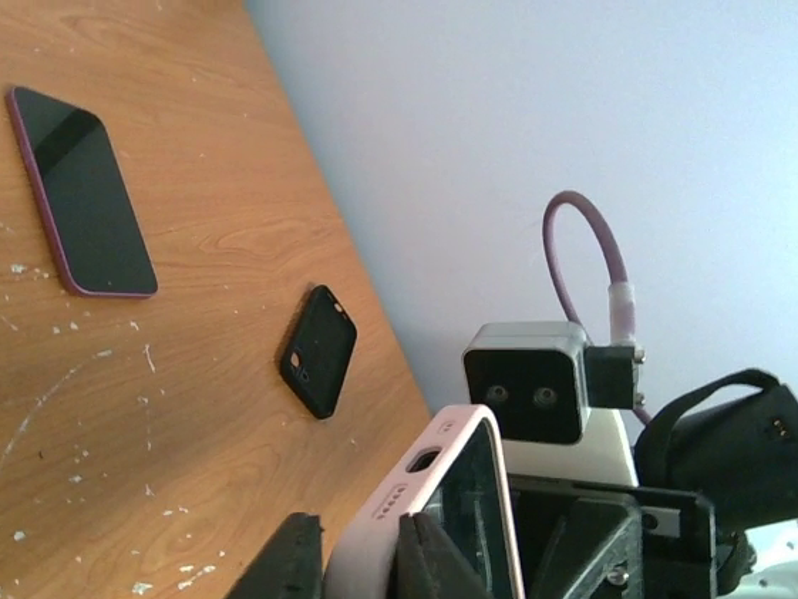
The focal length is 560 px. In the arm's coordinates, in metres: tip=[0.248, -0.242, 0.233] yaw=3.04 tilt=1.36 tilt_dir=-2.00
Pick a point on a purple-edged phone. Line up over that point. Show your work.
Purple-edged phone: at (83, 192)
Going straight down, the gripper lands at: (358, 546)
Offset right in the image ≈ -0.015 m
Offset up in the image ≈ 0.282 m
Image right, in the arm's axes = (cos(yaw), sin(yaw)) = (cos(3.04), sin(3.04)) = (-0.995, 0.101)
Image up, in the arm's axes = (-sin(yaw), cos(yaw)) = (-0.101, -0.995)
Move = offset right × image right + offset up × image up = -0.015 × (-0.995, 0.101) + 0.282 × (-0.101, -0.995) = (-0.014, -0.282) m
Goal = tip + move = (0.248, -0.242) + (-0.014, -0.282) = (0.234, -0.524) m
Distance to move = √((-0.014)² + (-0.282)²) = 0.282 m
Lined up before the move (within 0.02 m)? 0.282 ≥ 0.02, so no
